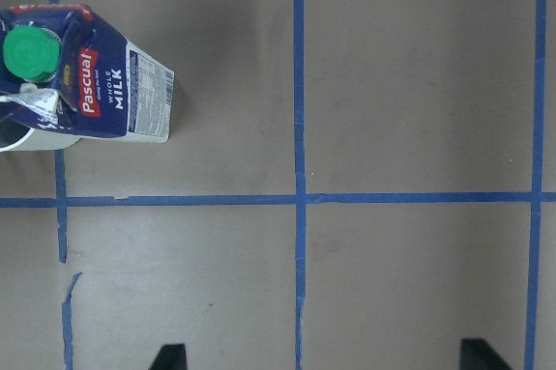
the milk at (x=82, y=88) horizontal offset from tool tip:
Left by 14.2 centimetres.
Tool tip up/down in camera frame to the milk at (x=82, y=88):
Up.
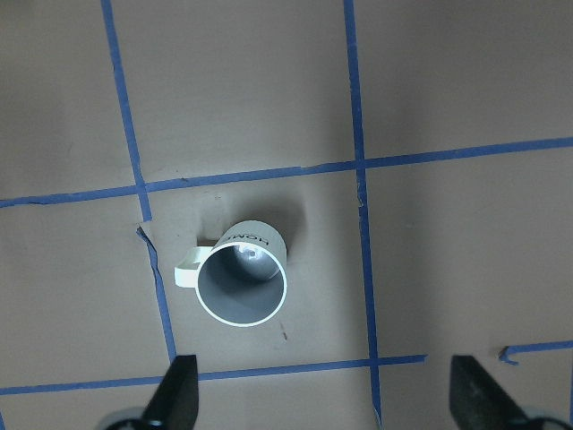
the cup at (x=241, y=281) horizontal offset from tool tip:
Left by 6.6 centimetres.
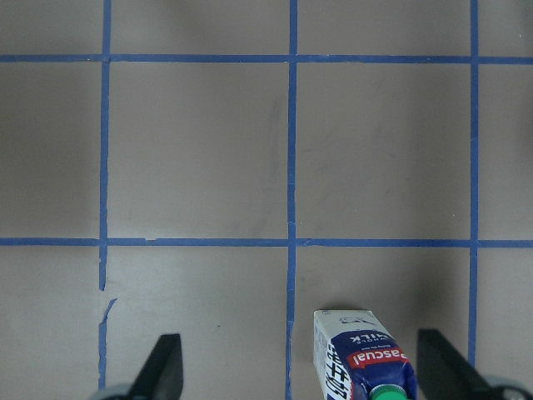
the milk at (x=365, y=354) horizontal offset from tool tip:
Right by 7.4 centimetres.
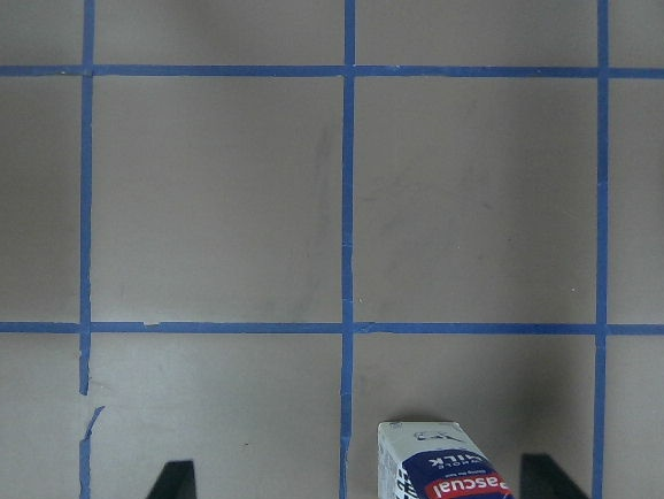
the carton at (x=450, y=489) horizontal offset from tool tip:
Right by 7.3 centimetres.
